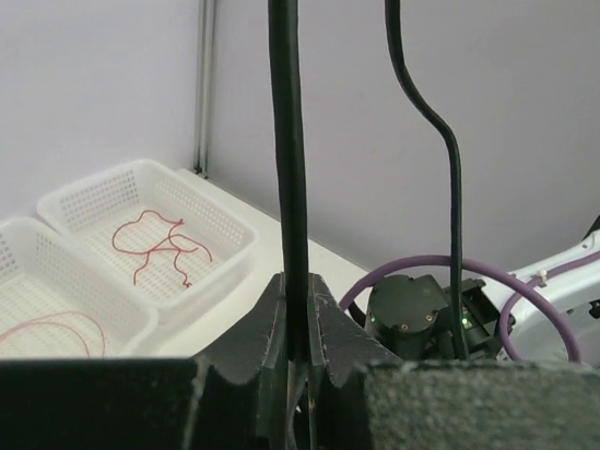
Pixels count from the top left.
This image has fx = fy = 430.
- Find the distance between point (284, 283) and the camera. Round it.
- 5 inches.
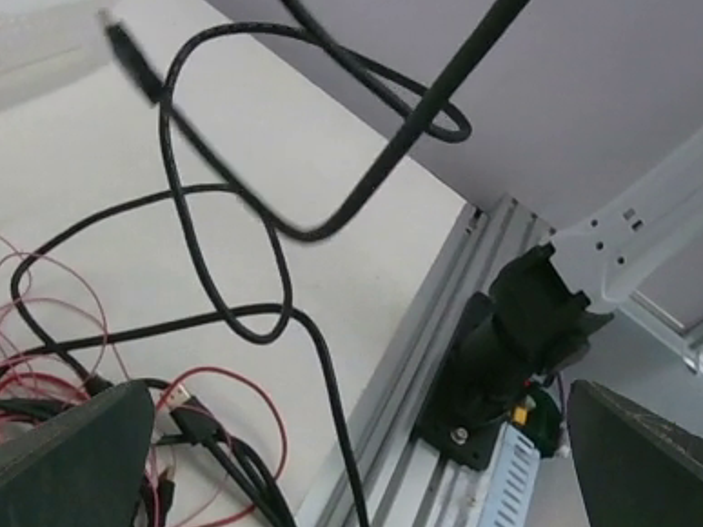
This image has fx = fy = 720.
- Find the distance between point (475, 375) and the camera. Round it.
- 23 inches.
